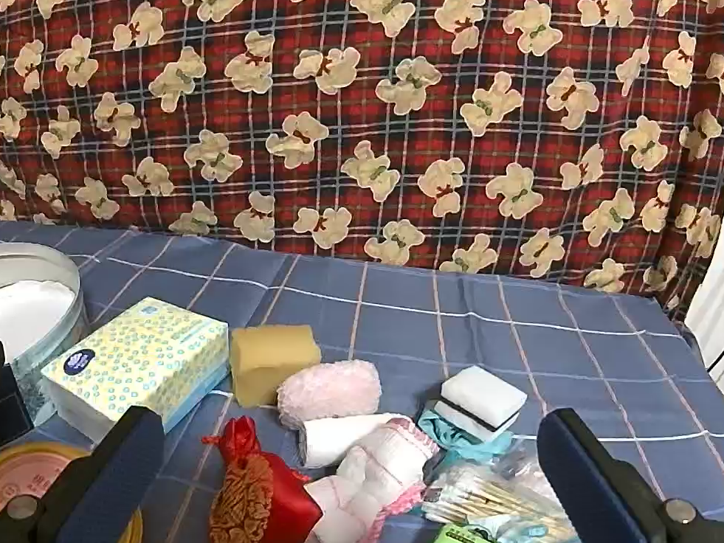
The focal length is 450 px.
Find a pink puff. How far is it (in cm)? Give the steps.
Location: (333, 389)
Opposite edges: (277, 401), (379, 382)
Size in pixels = √((379 − 277)² + (401 − 382)²) = 104 px
Real size ≈ 7.0 cm
Depth = focal length × real size ÷ size in pixels = 450 × 7.0 ÷ 104 = 30.3 cm
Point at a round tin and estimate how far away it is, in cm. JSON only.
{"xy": [21, 469], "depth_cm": 19.7}
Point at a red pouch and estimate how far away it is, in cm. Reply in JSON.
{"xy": [263, 516], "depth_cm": 20.8}
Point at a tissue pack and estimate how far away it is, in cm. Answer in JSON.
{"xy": [157, 356], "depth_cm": 30.4}
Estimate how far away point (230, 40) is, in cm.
46.5
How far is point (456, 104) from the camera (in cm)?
50.9
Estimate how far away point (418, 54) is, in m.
0.47
